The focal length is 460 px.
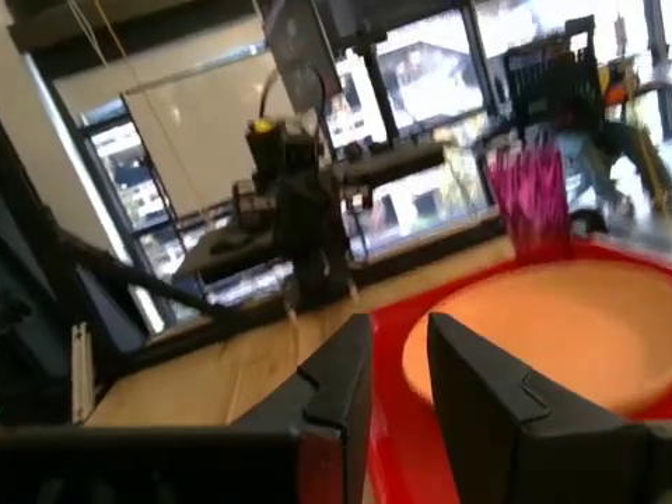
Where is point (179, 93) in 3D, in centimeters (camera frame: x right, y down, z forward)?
(-104.1, -106.5, 309.4)

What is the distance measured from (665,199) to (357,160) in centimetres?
241.0

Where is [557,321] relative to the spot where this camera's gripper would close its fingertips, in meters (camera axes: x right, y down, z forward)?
(0.209, 0.052, 0.340)

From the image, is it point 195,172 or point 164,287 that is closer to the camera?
point 164,287

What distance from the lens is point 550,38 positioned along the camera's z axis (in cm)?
208.6

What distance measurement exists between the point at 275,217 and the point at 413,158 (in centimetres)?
64.7

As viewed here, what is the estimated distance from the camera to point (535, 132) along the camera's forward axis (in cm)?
223.6

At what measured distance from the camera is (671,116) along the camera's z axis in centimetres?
329.0

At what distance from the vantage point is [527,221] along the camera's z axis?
524 mm

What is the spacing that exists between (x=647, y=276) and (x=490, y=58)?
3665 mm

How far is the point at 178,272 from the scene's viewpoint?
115.6 centimetres

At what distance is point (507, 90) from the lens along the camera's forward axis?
2.19 meters

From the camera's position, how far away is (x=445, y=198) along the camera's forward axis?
10.810 feet

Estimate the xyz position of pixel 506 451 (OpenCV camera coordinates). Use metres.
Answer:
(0.024, 0.028, 0.062)

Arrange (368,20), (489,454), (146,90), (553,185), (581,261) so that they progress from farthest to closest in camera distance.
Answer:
(368,20) → (146,90) → (581,261) → (553,185) → (489,454)

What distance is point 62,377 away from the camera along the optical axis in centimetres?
81.9

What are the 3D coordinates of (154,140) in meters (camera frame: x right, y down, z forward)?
(-1.228, -0.757, 3.150)

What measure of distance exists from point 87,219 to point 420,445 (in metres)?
3.62

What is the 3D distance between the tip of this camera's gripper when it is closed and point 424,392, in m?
0.29

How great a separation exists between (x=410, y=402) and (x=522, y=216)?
0.26 metres

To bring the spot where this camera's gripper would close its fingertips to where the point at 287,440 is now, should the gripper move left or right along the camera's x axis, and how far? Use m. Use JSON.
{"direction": "left", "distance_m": 0.020}

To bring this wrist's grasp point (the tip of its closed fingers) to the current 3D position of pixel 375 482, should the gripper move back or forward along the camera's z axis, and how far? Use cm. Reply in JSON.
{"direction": "forward", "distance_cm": 21.6}

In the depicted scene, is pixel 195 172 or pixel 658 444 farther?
pixel 195 172

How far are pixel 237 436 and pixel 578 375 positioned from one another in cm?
40.1

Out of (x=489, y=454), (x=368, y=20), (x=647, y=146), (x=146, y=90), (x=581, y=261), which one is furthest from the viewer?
(x=368, y=20)

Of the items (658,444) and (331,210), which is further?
(331,210)

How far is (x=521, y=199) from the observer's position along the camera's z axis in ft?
1.69
